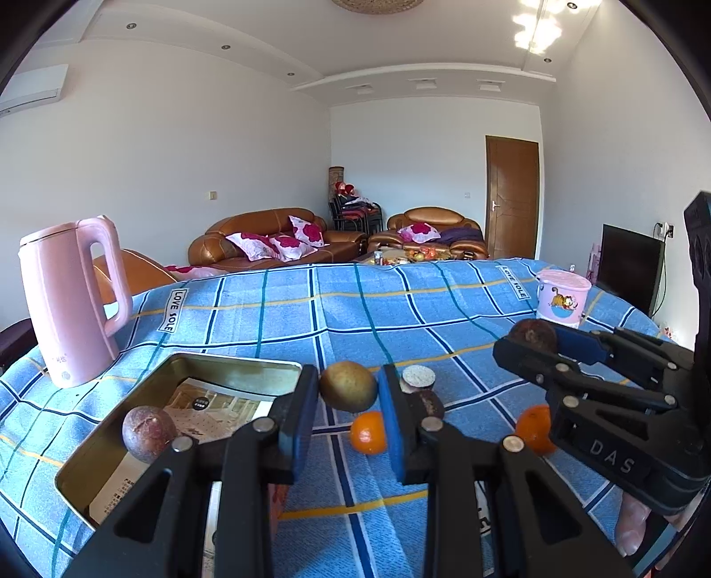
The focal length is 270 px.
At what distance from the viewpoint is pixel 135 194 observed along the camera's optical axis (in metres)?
1.62

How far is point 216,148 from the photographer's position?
226.7 cm

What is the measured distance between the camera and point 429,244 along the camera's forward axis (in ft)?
9.99

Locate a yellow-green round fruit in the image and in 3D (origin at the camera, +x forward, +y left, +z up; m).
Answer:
(348,386), at (0.113, 0.000, -0.035)

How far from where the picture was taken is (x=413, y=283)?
0.45m

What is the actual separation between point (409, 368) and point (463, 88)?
4450 mm

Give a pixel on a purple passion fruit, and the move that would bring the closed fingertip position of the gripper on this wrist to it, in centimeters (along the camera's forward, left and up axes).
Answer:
[149,434], offset (1.1, 14.4, -6.0)

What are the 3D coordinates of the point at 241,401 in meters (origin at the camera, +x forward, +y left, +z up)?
(0.240, 0.104, -0.095)

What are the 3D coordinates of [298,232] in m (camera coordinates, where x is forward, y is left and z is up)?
(2.987, 0.559, 0.811)

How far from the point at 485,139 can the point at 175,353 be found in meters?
4.58

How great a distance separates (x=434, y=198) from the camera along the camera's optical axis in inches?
151.58

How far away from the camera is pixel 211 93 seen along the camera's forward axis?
196.3cm

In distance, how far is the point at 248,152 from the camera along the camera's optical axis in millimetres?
2671

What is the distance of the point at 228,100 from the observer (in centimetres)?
218.1

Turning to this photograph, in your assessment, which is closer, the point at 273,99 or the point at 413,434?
the point at 413,434

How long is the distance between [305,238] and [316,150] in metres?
1.93

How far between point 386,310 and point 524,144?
4.47 m

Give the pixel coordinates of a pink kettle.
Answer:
(71, 307)

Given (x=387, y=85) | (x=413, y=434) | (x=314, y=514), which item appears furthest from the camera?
(x=387, y=85)
